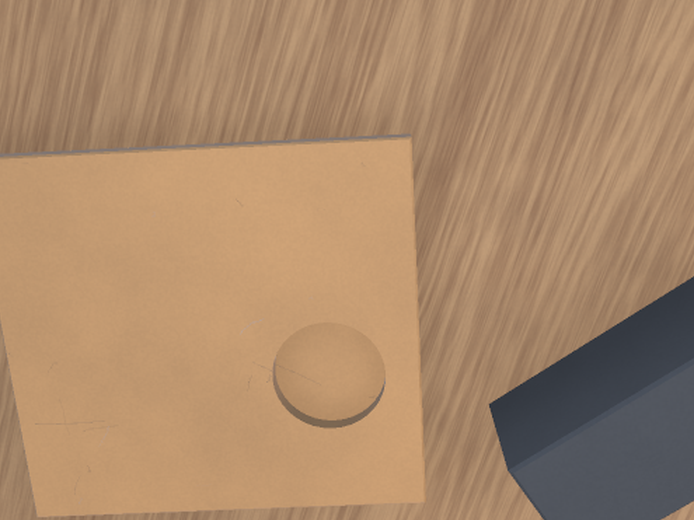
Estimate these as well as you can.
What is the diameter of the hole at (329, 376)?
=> 0.028 m
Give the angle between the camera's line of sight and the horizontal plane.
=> 76 deg
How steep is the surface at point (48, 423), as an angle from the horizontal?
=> 0 deg
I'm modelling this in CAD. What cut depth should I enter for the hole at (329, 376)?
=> 0.004 m
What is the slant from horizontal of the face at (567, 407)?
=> 90 deg
